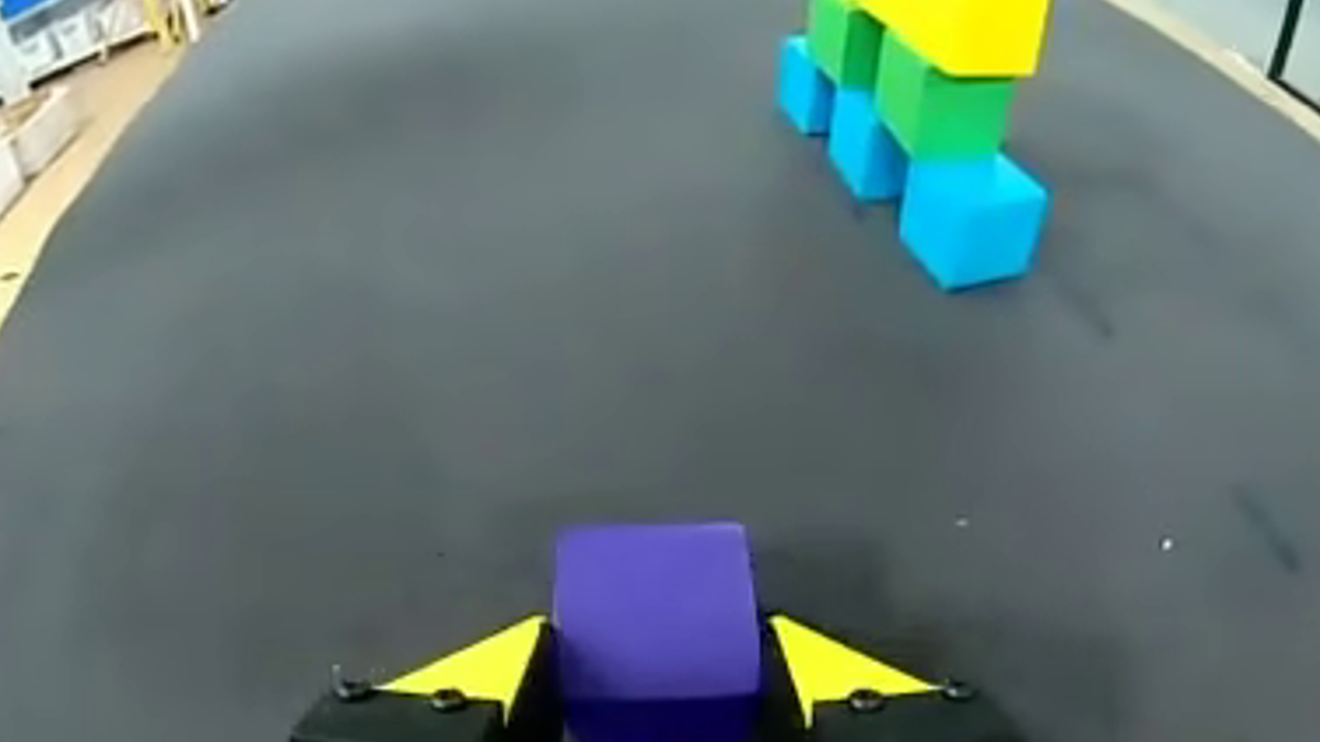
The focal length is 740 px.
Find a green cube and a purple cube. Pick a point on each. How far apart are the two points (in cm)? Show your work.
Green cube: at (936, 113), depth ≈ 18.8 cm
Purple cube: at (656, 631), depth ≈ 9.5 cm
Offset in the image plane ≈ 12.7 cm
Depth offset = 18.8 - 9.5 = 9.3 cm
Distance = √(offset in the image plane² + depth offset²) = √(12.7² + 9.3²) = 15.7 cm
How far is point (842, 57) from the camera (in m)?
0.225
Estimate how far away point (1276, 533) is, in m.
0.137
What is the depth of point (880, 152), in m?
0.224
